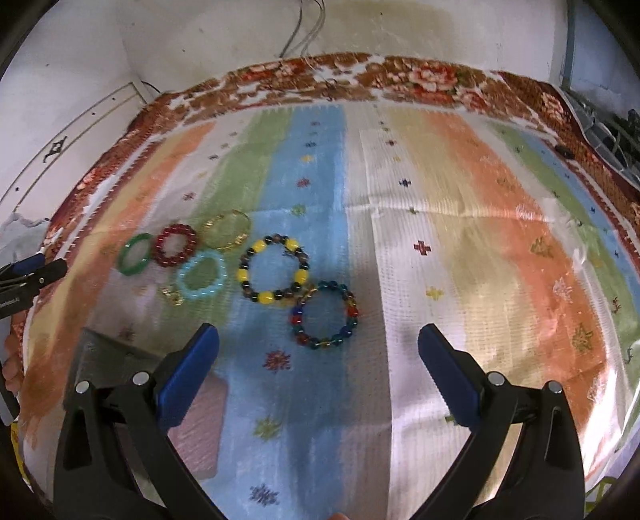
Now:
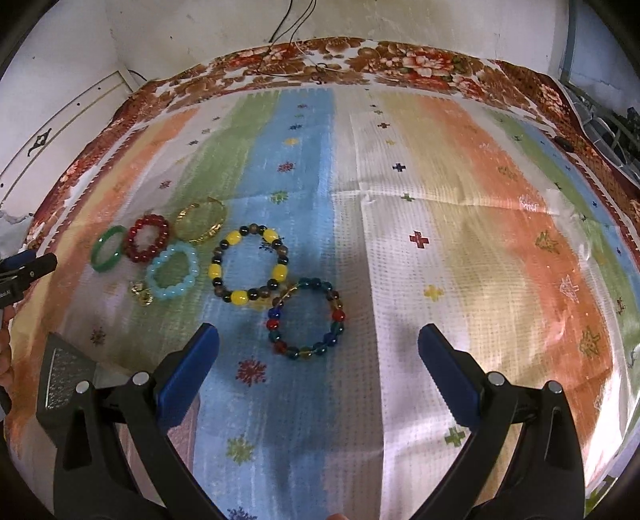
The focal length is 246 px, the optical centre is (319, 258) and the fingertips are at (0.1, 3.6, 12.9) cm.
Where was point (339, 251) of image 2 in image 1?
[353, 258]
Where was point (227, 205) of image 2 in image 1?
[251, 217]
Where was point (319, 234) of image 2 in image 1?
[334, 243]
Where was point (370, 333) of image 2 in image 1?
[379, 326]
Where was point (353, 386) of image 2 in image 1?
[366, 370]
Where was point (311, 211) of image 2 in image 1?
[327, 223]
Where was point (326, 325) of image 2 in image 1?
[342, 321]
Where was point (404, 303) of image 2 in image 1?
[408, 302]
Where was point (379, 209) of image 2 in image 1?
[387, 221]
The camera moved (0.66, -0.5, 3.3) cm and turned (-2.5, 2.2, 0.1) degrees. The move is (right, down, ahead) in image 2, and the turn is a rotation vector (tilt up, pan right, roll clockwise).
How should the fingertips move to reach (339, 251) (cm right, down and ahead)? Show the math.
In image 1: (353, 258)
Lens distortion: small
Corrected for the turn = (353, 258) rotated by (2.5, -2.2, -0.1) degrees = (343, 247)
Shift in x = 343 - 339 = 4 px, too small to triangulate
Estimated depth ~ 21.4 cm
Right of the camera = (x - centre x) * depth / focal length = (339 - 319) * 21.4 / 246 = 1.7 cm
Down from the camera = (y - centre y) * depth / focal length = (251 - 258) * 21.4 / 246 = -0.6 cm
From the fingertips = (right, down, depth) - fingertips = (1.7, -0.6, 21.4) - (0.1, 3.6, 12.9) = (1.6, -4.2, 8.5) cm
Is that point where the fingertips would close? no
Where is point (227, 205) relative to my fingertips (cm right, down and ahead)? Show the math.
In image 1: (251, 217)
Lens distortion: too large to triangulate
Estimated depth ~ 26.2 cm
Right of the camera ~ -10.5 cm
Down from the camera ~ -6.1 cm
From the fingertips = (right, down, depth) - fingertips = (-10.5, -6.1, 26.2) - (0.1, 3.6, 12.9) = (-10.6, -9.7, 13.3) cm
Is that point where the fingertips would close? no
